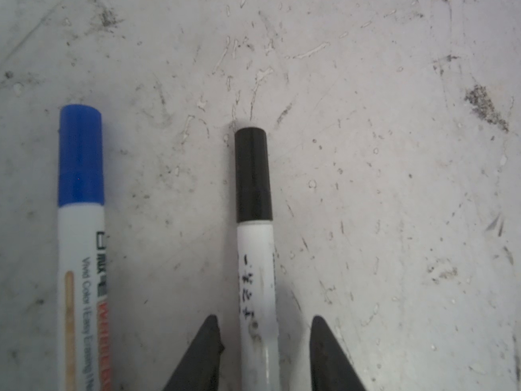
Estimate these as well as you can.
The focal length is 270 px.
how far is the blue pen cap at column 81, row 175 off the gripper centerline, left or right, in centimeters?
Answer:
left: 6.5 cm
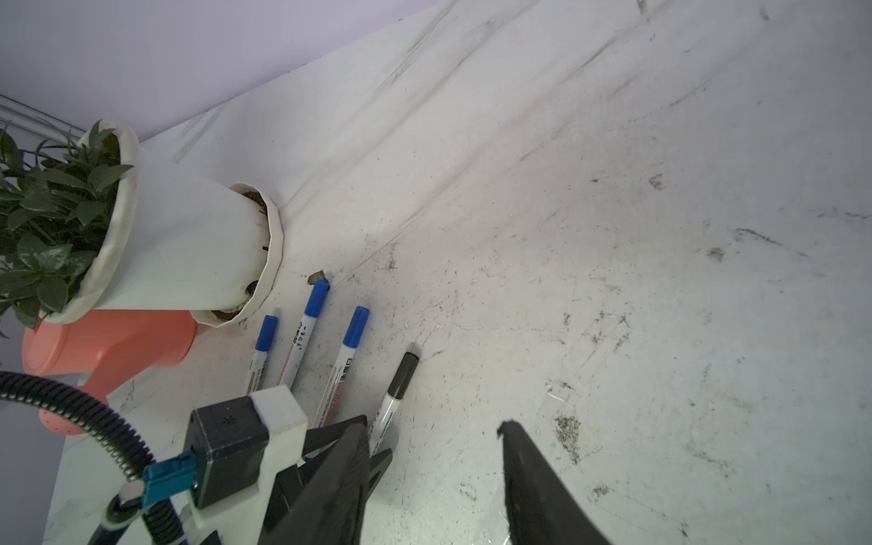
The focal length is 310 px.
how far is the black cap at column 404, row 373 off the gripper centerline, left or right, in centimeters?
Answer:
left: 2.3 cm
